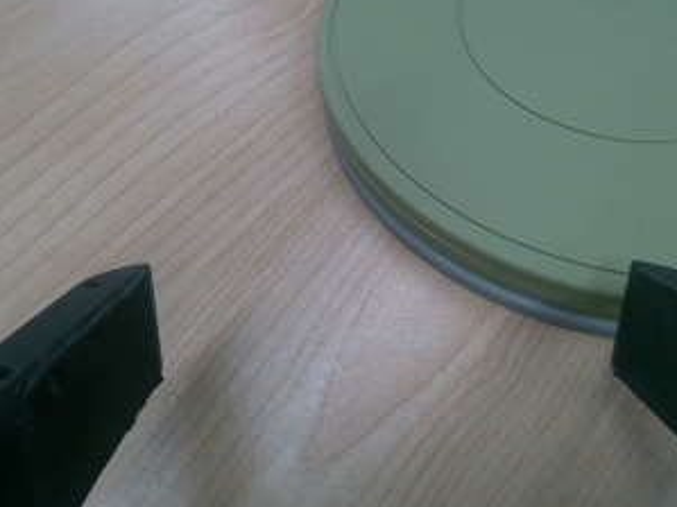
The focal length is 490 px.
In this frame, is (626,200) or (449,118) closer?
(626,200)

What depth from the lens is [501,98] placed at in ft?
0.379

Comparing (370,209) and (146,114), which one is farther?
(146,114)

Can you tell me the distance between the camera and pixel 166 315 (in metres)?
0.117

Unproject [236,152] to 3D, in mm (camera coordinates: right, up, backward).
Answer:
(-29, 29, -139)

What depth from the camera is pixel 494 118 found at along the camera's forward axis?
11.4cm

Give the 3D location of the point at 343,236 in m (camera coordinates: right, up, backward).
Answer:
(0.001, 0.004, -0.124)

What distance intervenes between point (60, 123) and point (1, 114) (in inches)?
0.84

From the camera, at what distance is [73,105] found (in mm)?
152

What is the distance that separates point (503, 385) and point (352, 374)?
0.107ft

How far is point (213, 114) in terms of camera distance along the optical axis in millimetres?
146

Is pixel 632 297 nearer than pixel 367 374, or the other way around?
pixel 632 297

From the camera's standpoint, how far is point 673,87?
0.111 meters

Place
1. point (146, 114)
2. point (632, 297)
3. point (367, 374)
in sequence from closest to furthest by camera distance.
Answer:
point (632, 297), point (367, 374), point (146, 114)

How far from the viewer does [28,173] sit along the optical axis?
0.141 meters

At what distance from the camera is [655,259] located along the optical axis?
0.093 m

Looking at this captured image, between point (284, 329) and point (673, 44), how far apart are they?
117mm

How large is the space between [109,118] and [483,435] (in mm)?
135

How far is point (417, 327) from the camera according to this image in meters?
0.112

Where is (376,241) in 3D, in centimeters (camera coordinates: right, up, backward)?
(1.0, 0.3, -12.3)

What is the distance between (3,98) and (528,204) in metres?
0.162

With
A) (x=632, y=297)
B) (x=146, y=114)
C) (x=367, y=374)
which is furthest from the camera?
(x=146, y=114)

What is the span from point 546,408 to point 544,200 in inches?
1.84
